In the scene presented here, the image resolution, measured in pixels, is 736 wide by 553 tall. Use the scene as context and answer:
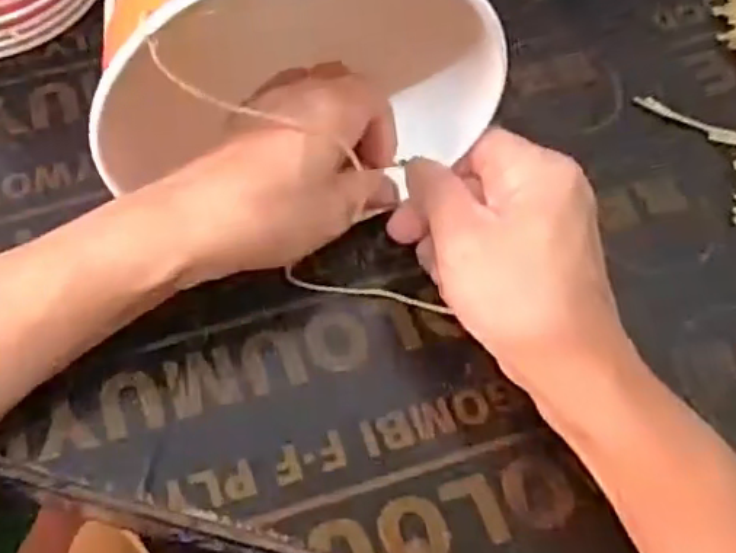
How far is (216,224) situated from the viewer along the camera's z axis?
0.303 meters

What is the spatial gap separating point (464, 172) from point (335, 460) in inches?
5.36

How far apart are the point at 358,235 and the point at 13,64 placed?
207mm

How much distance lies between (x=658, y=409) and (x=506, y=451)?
0.223 ft

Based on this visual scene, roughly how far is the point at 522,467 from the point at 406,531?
0.056m

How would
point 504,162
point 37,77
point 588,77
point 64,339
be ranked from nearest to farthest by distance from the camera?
point 64,339
point 504,162
point 37,77
point 588,77

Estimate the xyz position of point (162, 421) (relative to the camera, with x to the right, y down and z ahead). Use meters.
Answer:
(-0.089, 0.061, 0.346)

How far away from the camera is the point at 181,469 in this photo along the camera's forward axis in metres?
0.342

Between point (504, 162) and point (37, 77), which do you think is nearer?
point (504, 162)

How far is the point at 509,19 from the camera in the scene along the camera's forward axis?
1.588 ft

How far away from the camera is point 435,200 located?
369 mm

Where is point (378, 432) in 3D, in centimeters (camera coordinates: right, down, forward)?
(0.1, 6.5, 36.8)

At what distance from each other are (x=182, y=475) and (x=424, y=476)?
100mm

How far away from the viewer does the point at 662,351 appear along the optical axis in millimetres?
411

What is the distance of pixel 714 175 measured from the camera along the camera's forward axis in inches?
17.81

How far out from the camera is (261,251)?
31.6 centimetres

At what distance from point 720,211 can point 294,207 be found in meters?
0.234

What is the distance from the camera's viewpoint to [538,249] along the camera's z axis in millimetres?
329

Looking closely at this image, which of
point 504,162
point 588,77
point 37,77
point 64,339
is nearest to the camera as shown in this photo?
point 64,339

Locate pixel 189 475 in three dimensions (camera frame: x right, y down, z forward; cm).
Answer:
(-7.6, 8.1, 34.2)

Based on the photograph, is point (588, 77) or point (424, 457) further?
point (588, 77)

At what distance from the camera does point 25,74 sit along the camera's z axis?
0.403 m
